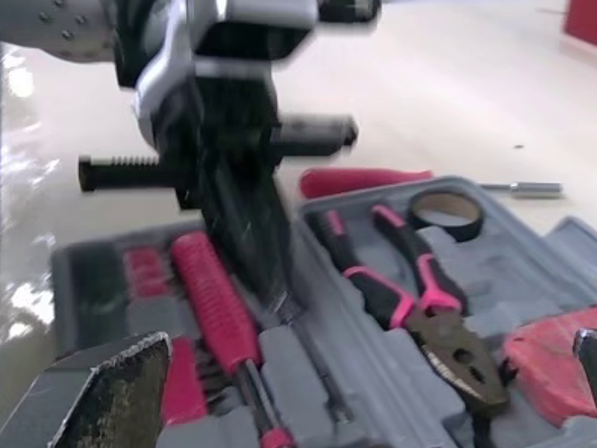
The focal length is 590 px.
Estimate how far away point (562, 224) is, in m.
0.307
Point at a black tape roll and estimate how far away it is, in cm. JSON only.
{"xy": [453, 212], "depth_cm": 34.8}
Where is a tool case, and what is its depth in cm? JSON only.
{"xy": [520, 277], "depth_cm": 30.0}
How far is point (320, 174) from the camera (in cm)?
37.2
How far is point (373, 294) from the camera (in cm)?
28.3
